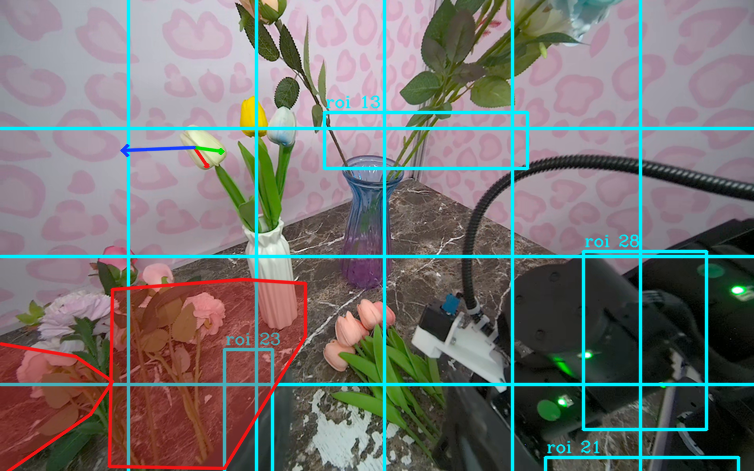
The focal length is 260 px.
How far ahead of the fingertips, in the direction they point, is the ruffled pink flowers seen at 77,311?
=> 19.0 cm
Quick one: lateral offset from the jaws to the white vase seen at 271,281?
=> Left 14.0 cm
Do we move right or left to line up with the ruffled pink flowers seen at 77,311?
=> Left
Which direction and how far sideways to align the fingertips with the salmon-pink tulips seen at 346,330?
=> Left 3.3 cm
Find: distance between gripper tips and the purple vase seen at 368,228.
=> 36.8 cm
